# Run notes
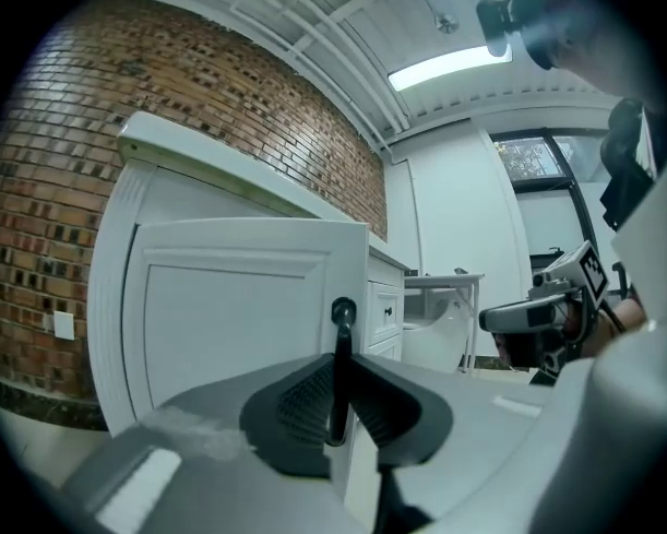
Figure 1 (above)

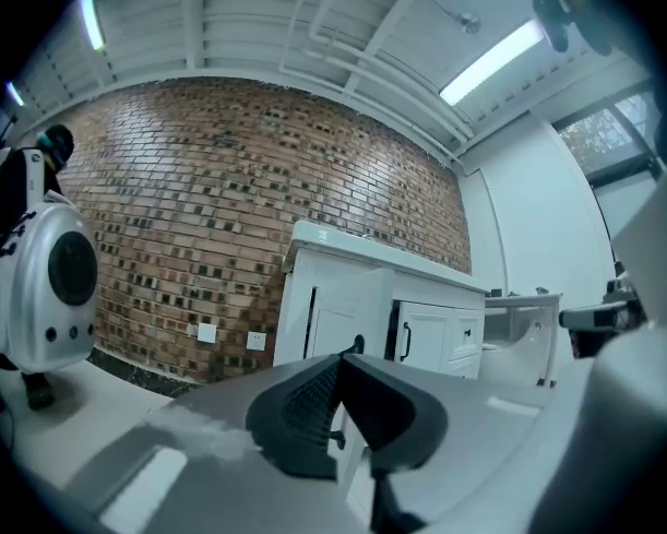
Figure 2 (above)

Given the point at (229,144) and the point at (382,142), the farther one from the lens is the point at (382,142).
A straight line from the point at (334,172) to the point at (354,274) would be 0.82 meters long.
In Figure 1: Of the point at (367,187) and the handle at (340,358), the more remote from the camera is the point at (367,187).
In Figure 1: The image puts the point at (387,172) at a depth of 1.94 meters.
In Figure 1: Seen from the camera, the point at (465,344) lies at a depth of 0.84 meters.
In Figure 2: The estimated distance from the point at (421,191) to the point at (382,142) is 0.55 meters.
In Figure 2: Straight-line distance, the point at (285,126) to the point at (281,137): 0.12 meters.
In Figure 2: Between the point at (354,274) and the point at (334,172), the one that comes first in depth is the point at (354,274).
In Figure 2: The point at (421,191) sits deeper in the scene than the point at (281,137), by 0.45 meters.
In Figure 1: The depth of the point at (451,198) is 1.41 meters.
